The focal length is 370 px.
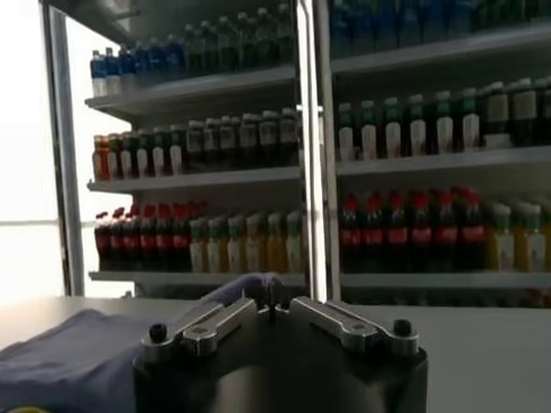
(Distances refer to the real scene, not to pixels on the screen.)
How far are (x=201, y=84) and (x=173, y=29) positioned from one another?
561 millimetres

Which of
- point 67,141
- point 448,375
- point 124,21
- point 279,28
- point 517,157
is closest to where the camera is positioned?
point 448,375

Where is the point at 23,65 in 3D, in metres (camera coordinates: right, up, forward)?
(-1.651, 0.919, 2.348)

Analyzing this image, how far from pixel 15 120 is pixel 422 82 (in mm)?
2481

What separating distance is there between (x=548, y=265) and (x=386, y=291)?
0.49m

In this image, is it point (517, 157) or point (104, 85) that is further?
point (104, 85)

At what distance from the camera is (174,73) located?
4.637 ft

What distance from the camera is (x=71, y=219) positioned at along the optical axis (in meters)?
2.26

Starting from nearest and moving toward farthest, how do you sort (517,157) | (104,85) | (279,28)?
(517,157) < (279,28) < (104,85)

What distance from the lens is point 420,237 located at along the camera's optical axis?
1151 mm

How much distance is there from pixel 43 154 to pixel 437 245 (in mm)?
2376

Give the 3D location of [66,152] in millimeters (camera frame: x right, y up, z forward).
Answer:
(-1295, 337, 2241)

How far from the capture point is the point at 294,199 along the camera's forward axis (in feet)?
5.19

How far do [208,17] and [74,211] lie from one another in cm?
142.0

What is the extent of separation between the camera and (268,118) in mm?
1304

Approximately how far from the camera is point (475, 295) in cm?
131.3

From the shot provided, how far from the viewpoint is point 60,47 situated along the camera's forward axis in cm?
209.3

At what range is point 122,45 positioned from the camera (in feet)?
4.76

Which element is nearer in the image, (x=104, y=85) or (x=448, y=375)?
(x=448, y=375)

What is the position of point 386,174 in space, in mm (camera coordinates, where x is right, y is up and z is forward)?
(425, 122, 1453)

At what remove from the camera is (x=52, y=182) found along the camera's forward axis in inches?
92.06

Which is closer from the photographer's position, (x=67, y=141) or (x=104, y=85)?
(x=104, y=85)

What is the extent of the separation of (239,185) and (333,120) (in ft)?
1.79
